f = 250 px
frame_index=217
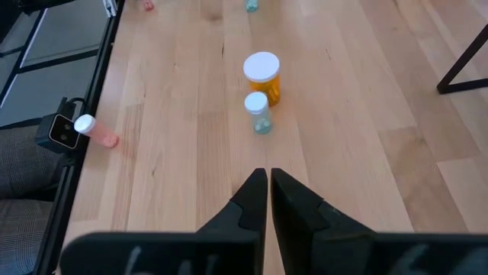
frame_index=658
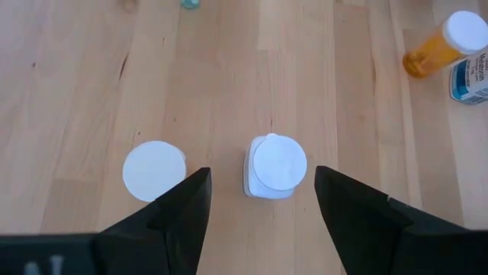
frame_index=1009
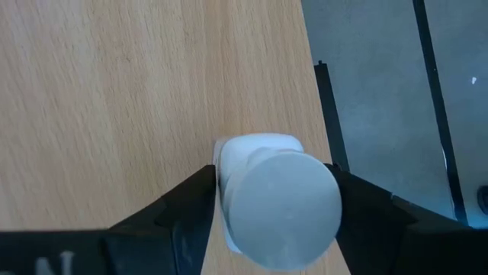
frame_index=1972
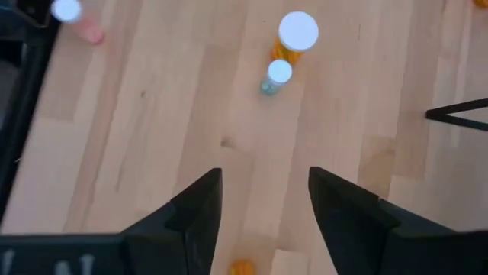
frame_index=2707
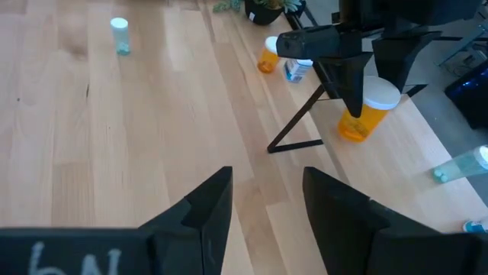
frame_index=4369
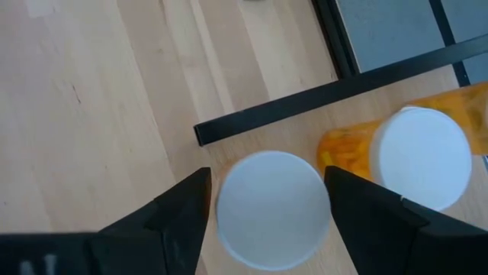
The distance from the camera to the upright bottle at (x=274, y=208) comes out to 9.1 cm.
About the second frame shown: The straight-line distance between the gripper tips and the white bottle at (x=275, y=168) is 6.5 cm.
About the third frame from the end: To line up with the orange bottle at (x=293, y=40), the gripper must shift right.
